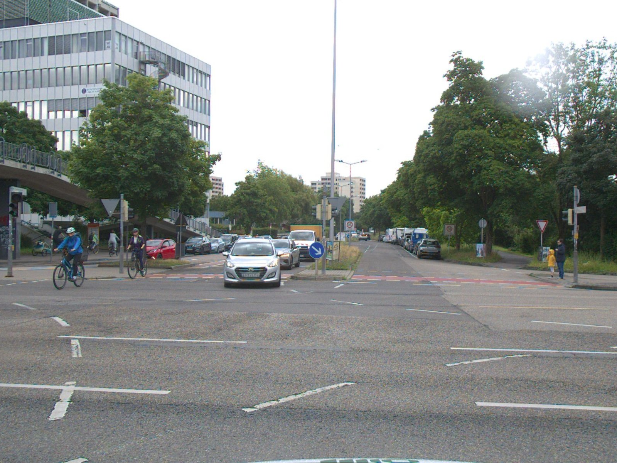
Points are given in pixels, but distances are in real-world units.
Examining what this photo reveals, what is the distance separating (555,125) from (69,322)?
138 feet

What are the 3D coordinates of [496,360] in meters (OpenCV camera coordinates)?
(2.21, 1.44, 7.25)

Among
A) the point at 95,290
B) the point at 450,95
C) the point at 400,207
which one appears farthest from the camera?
the point at 400,207

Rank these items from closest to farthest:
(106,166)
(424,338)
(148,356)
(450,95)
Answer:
(148,356)
(424,338)
(106,166)
(450,95)

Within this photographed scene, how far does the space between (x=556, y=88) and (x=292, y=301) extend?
1327 inches

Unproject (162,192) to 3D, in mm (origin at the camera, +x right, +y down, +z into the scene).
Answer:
(-7074, -1796, 30546)

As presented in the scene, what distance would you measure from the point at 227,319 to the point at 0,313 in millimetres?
4553

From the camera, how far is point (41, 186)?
40664 mm

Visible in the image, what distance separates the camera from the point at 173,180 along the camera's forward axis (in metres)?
30.4

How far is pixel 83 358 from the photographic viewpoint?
289 inches

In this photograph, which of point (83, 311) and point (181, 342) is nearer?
point (181, 342)

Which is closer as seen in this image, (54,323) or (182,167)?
(54,323)

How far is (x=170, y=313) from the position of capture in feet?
38.5

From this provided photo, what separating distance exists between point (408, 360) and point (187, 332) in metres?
3.73

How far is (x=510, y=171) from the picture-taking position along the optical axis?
4152 cm

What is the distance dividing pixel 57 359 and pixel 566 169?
3774 cm

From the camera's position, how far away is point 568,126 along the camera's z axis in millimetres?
44096

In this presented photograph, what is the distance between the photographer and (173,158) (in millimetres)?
30446

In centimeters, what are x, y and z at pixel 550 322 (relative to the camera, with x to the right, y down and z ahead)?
(427, 153, 1080)

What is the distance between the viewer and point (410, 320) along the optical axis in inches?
430

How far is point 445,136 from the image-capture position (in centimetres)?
4397

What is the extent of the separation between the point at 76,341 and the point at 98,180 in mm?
22392
